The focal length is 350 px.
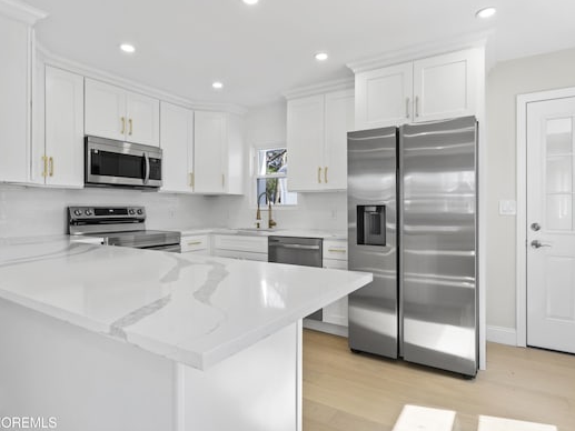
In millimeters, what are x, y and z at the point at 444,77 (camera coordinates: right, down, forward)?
(1186, -1046, 2561)

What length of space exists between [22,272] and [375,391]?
201 centimetres

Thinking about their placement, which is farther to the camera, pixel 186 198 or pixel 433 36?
pixel 186 198

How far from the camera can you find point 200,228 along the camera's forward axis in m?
4.58

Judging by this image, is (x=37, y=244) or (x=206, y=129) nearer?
(x=37, y=244)

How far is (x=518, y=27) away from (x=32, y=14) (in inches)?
127

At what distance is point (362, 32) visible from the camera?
2439 mm

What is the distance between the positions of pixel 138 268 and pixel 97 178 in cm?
223

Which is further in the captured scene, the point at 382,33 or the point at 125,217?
the point at 125,217

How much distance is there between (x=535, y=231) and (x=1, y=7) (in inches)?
161

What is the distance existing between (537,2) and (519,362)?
2493 millimetres

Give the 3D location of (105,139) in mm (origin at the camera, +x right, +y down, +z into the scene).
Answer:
(-1691, -711, 3300)

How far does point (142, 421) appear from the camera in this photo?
36.2 inches

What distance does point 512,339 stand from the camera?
2929 millimetres

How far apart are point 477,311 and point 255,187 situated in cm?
294

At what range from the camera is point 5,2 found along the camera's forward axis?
2.10m

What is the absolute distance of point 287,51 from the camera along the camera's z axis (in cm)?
277

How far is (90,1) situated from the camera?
2133mm

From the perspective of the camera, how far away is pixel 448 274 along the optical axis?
2421 mm

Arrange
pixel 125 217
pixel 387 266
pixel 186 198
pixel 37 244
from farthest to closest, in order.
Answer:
pixel 186 198, pixel 125 217, pixel 387 266, pixel 37 244

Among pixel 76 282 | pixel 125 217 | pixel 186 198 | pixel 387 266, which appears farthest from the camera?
pixel 186 198

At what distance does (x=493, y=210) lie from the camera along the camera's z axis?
9.89 feet

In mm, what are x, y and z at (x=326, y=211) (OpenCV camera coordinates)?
(441, -46, 3893)
